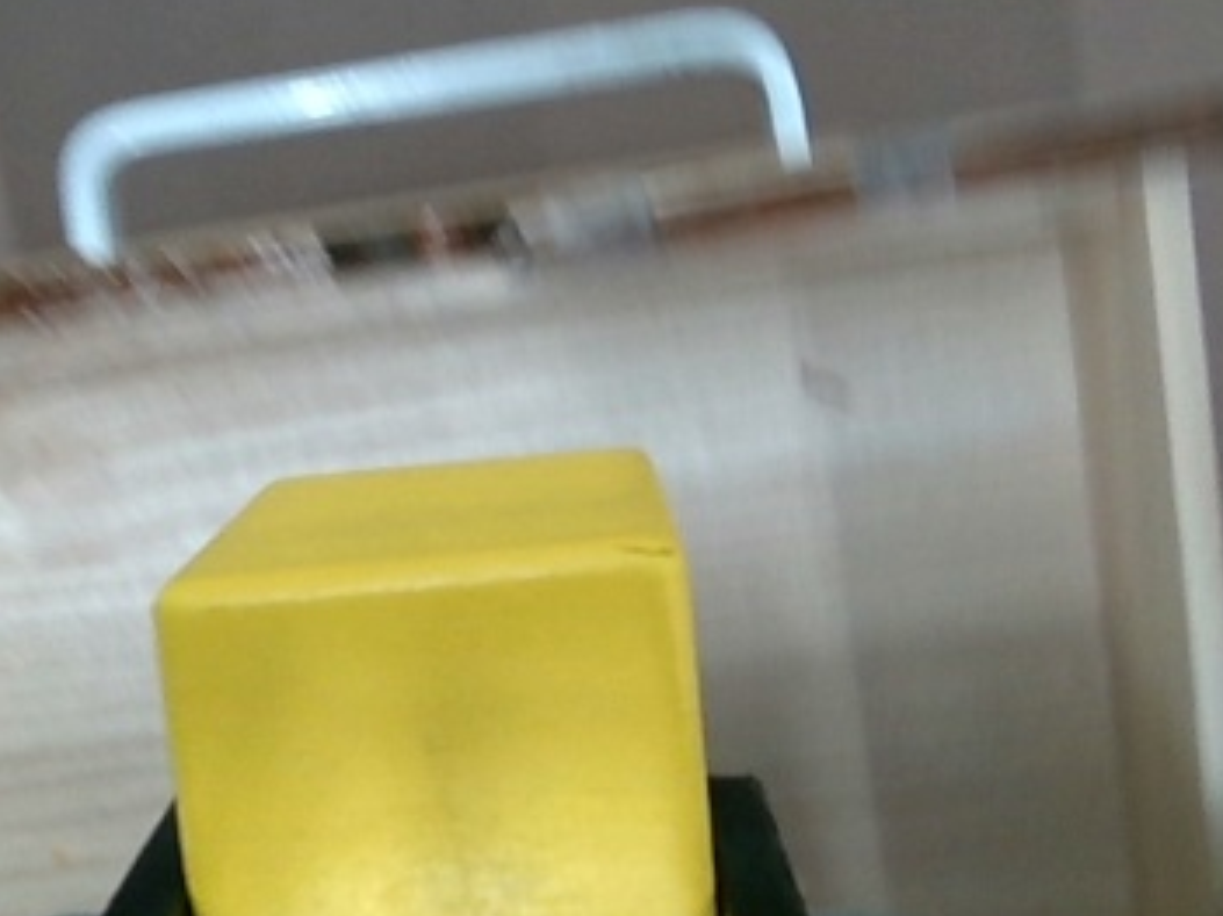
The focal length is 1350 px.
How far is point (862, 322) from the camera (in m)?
0.341
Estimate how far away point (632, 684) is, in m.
0.128
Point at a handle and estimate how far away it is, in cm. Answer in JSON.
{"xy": [681, 43], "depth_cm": 29.3}
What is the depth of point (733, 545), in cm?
34.7
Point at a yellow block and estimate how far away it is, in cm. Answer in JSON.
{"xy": [433, 691], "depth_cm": 12.7}
